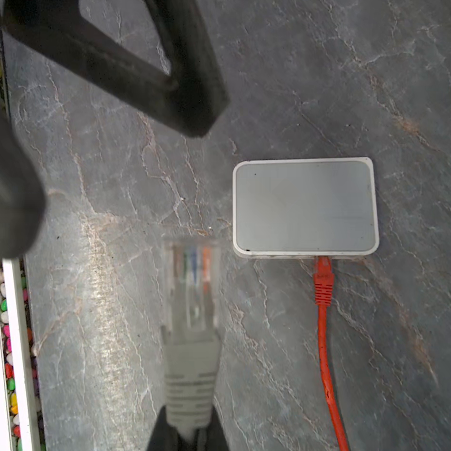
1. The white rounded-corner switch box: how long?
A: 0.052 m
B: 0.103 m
B
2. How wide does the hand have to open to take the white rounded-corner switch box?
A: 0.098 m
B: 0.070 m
B
